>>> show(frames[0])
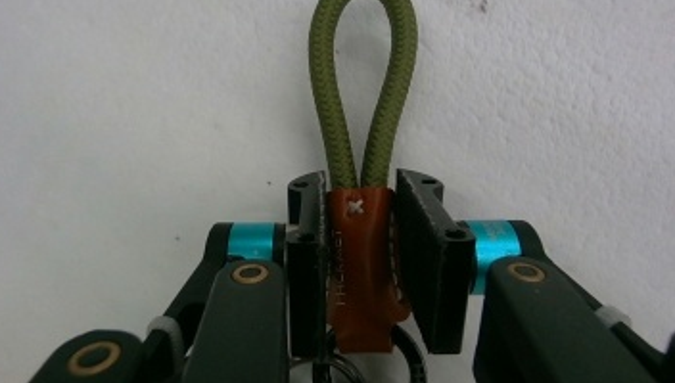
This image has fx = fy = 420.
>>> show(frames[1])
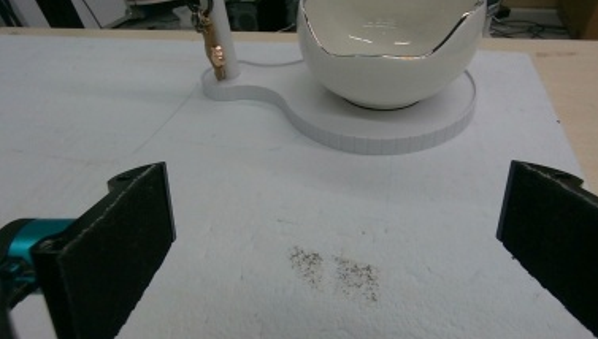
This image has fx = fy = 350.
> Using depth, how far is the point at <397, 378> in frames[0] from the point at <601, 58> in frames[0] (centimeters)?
11
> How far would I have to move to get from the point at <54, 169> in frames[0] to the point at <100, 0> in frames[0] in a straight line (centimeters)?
6
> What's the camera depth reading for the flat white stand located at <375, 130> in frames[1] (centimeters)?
26
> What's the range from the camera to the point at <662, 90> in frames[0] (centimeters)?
12
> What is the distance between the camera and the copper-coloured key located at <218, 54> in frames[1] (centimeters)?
31
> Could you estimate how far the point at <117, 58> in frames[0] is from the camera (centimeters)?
14
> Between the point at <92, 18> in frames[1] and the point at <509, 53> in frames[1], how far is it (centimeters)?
238
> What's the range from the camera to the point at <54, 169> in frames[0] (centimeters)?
13
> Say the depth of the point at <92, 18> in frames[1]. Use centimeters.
205
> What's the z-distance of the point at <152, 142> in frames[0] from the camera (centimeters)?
13
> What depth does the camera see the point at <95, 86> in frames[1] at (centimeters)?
38
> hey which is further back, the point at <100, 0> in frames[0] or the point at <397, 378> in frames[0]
point at <100, 0> in frames[0]
